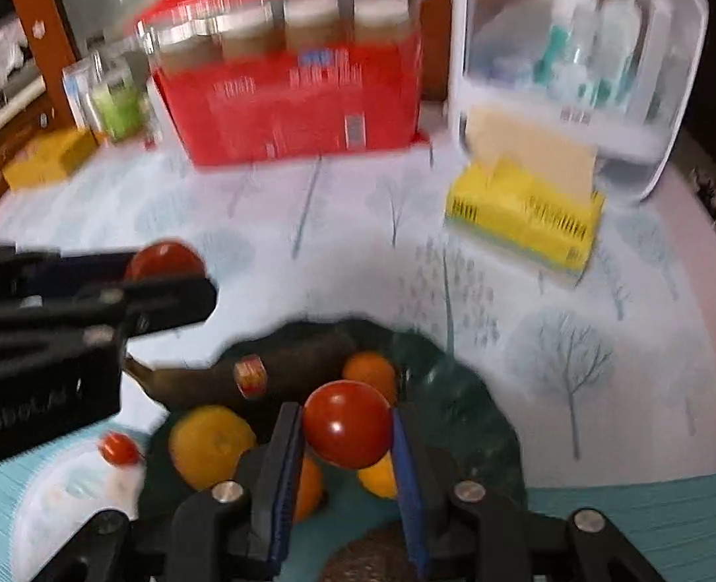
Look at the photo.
Q: how far away is the surface at x=474, y=322 from the camera in this shot
Use m. Leave out the unit.
A: 0.307
Q: From the camera, how far is the surface at x=423, y=313, in m? Leave out the unit.
A: 0.315
Q: Find the depth of the surface at x=602, y=52. Use m. Leave out the unit.
A: 0.313
Q: Give me the depth of the surface at x=542, y=290. Use m. Leave out the unit.
A: 0.321
